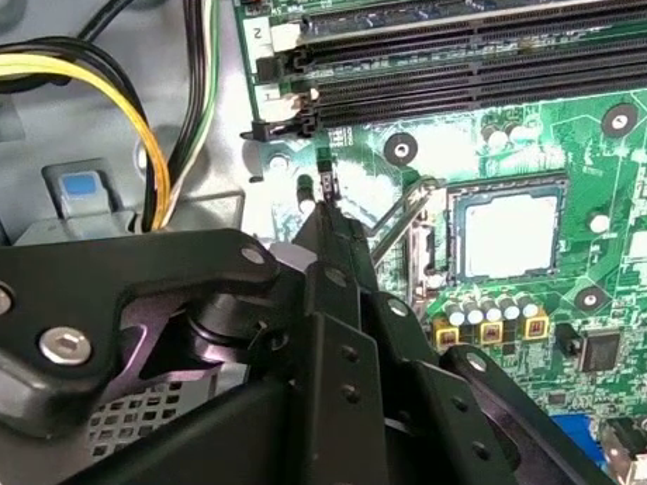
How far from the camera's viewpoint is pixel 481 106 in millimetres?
190

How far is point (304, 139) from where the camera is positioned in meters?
0.197

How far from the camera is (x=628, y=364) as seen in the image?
25.4 centimetres

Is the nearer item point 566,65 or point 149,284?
point 149,284

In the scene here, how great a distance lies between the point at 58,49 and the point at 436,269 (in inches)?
5.97

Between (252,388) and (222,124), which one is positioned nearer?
(252,388)

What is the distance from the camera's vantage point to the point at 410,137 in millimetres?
198

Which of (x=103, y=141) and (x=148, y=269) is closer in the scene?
(x=148, y=269)

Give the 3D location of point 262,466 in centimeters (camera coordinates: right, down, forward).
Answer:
(-0.8, 2.9, 7.1)

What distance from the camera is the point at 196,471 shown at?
0.213ft

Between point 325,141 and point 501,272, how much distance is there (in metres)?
0.086

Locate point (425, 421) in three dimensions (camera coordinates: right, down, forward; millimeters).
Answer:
(17, 29, 91)

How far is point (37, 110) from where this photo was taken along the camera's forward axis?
0.197 meters

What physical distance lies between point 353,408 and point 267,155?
13.4cm

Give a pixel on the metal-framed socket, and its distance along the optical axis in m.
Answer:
(439, 245), 0.216 m

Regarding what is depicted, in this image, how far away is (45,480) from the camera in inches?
2.50

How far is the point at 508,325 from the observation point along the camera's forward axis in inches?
9.35

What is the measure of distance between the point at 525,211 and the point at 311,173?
0.261 feet
